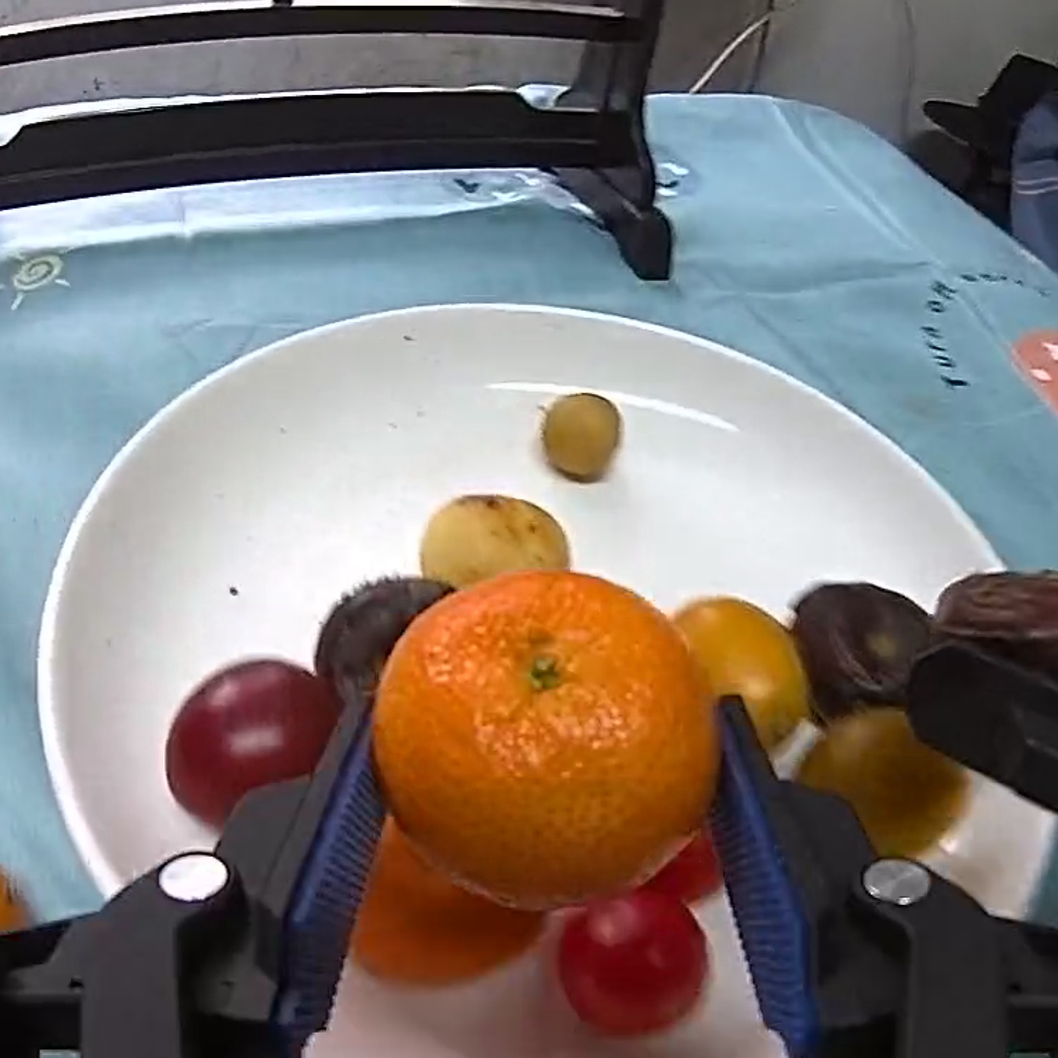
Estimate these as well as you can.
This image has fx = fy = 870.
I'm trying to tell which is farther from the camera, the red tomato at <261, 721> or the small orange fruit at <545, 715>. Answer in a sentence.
Between the red tomato at <261, 721> and the small orange fruit at <545, 715>, the object deeper in the scene is the red tomato.
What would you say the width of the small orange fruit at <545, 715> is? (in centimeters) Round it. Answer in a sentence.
The span of the small orange fruit at <545, 715> from edge to edge is 4cm.
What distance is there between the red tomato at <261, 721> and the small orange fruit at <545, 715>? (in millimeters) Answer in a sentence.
The distance from the red tomato at <261, 721> to the small orange fruit at <545, 715> is 81mm.
